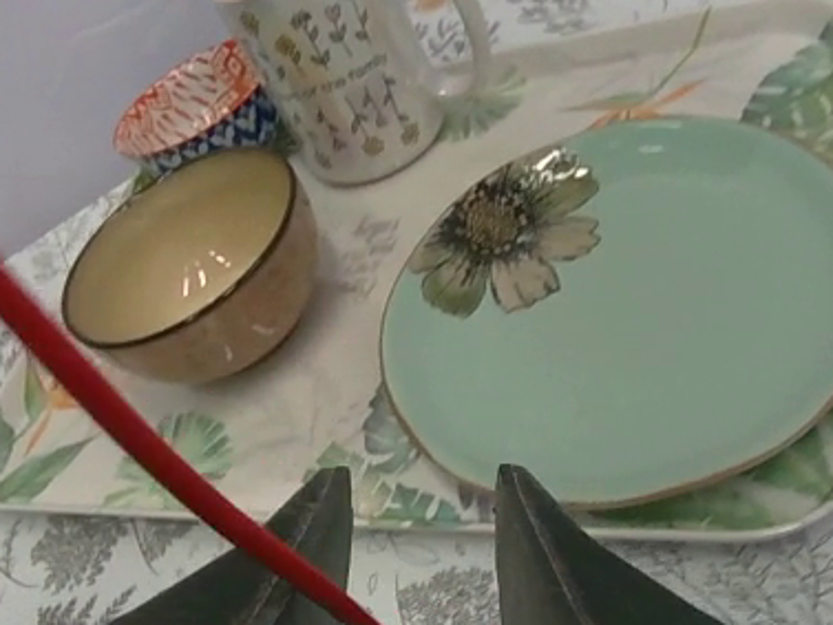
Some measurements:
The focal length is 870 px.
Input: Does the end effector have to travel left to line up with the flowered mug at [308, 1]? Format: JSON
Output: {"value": true}
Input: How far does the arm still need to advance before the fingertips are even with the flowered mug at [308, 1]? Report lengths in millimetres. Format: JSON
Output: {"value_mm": 320}
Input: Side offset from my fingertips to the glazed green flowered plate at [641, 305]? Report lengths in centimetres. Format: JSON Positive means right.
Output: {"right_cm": 8.6}
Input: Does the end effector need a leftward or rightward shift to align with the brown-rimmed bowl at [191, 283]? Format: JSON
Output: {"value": "left"}
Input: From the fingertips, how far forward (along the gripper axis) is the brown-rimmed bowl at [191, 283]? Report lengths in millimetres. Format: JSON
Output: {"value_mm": 246}
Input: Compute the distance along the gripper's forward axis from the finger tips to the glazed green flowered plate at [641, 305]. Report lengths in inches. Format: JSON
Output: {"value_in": 6.6}
